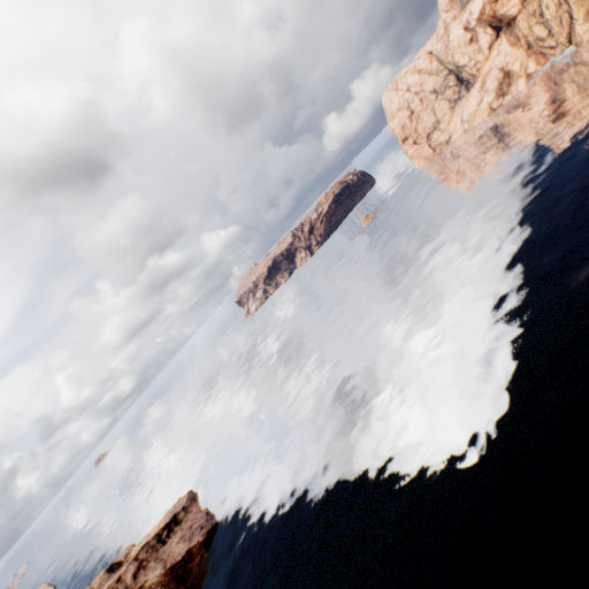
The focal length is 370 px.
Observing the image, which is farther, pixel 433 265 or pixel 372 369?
pixel 433 265

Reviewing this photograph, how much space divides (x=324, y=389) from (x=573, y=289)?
4178cm

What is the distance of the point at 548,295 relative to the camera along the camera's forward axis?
39.2 metres

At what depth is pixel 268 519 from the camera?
5173cm

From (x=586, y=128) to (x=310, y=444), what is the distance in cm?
6801

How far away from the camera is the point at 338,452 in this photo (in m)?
49.6

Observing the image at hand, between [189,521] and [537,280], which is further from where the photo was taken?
[189,521]

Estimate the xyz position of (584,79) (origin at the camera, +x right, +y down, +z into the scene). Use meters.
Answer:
(59.07, -43.44, 71.89)

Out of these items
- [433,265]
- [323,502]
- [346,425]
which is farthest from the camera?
[433,265]

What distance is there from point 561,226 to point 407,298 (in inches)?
1033

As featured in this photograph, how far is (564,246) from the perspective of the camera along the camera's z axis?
4259 cm

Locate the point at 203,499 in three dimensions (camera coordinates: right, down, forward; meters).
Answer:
(-18.12, 41.53, 74.97)

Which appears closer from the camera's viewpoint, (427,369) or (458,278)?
(427,369)

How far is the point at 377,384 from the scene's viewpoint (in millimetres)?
53689

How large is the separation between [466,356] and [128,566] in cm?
6354

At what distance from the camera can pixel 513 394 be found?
33.9 m

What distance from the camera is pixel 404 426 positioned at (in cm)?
4294

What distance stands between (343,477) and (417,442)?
1133cm

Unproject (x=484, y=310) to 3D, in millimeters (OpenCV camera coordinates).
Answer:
(24755, 1996, 46119)

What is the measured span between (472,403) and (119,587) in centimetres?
6038

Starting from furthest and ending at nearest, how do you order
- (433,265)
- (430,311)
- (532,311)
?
(433,265), (430,311), (532,311)

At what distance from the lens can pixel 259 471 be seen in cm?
6434

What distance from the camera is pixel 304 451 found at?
2245 inches
